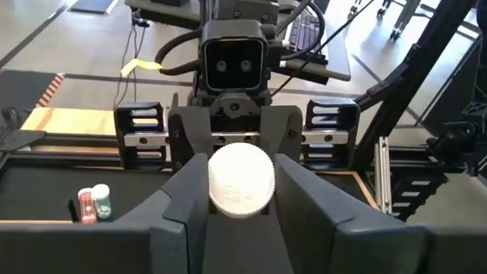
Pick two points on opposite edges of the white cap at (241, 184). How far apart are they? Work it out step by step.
Real size ≈ 2.6 cm
Opposite edges: (240, 142), (243, 217)
Apparent size = √((243 - 240)² + (217 - 142)²) = 75 px
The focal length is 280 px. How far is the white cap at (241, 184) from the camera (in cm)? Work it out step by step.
Depth = focal length · real size / apparent size = 280 · 2.6 / 75 = 9.7 cm
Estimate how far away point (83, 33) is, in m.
2.92
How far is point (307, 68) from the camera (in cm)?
87.6
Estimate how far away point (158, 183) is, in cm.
53.4
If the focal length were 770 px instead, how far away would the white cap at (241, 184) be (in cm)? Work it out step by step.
Depth = focal length · real size / apparent size = 770 · 2.6 / 75 = 26.7 cm
